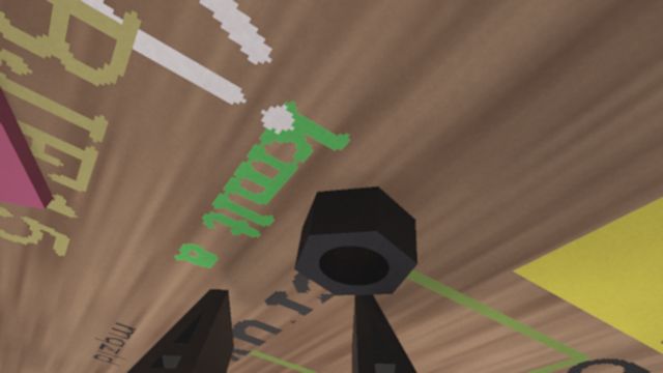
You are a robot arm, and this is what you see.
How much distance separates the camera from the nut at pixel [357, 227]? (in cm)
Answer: 6.7cm
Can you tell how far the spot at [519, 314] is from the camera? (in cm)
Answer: 10.0cm
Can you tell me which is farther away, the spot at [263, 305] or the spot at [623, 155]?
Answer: the spot at [263, 305]
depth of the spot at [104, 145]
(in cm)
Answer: 7.3cm
